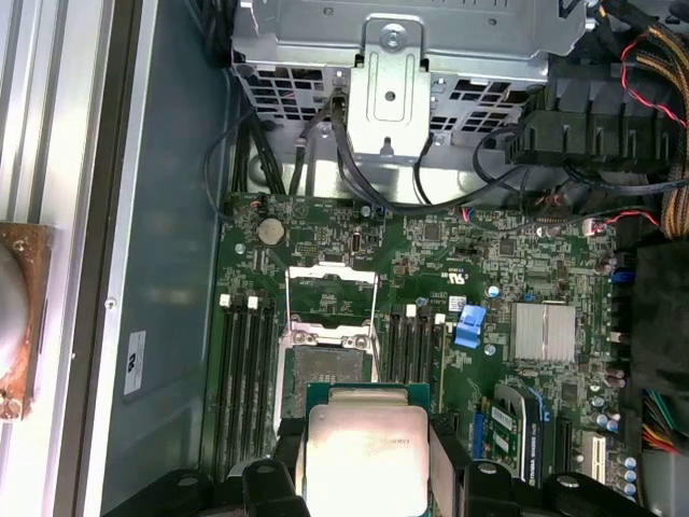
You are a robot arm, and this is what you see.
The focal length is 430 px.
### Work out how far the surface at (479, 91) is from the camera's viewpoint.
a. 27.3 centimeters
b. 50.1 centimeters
a. 27.3 centimeters

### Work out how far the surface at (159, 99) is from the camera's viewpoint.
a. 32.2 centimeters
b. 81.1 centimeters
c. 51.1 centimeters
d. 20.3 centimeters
d. 20.3 centimeters

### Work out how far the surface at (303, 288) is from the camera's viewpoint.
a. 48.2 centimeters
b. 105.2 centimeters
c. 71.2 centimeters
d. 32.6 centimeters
d. 32.6 centimeters

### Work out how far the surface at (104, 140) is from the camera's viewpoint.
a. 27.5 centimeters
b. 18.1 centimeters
b. 18.1 centimeters

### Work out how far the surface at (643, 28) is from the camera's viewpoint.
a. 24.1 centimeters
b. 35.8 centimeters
a. 24.1 centimeters

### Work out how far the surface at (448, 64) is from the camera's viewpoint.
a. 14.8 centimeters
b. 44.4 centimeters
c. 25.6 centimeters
c. 25.6 centimeters

